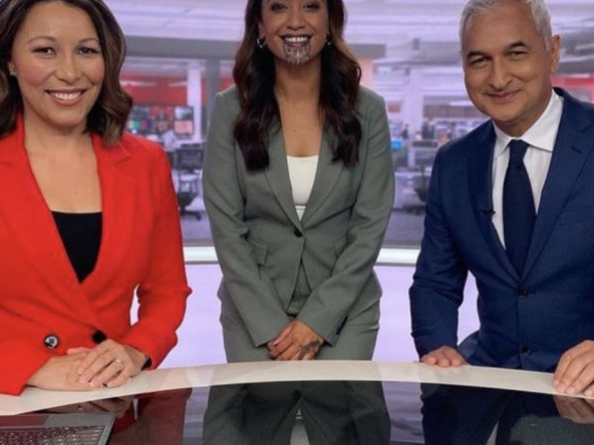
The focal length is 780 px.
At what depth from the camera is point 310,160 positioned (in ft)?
7.55

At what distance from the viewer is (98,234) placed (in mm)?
1723

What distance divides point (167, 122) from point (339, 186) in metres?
4.95

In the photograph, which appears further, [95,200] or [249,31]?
[249,31]

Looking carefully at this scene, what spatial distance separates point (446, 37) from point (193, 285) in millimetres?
3069

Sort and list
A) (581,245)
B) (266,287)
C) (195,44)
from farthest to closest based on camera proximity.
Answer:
(195,44) > (266,287) > (581,245)

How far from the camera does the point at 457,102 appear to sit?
7.00m

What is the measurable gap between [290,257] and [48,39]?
92 cm

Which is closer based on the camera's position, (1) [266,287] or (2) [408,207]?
(1) [266,287]

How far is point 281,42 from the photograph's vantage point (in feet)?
7.22

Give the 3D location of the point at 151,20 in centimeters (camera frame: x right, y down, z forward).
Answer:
(-122, -169, 652)

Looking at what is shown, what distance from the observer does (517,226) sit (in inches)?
72.1

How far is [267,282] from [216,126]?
1.61 ft

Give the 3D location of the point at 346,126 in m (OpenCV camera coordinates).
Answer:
(0.14, -0.28, 2.28)

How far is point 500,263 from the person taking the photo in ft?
6.02

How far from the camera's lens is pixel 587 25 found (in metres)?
6.61

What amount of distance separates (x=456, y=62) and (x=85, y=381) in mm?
6102

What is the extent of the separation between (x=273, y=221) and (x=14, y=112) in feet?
2.71

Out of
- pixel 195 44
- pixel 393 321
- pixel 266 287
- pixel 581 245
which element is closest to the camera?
pixel 581 245

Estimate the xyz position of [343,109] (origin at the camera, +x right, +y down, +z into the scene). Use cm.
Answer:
(14, -33, 230)

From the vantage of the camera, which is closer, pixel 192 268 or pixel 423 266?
pixel 423 266

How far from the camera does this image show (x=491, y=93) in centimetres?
182

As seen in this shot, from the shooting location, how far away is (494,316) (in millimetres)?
1885
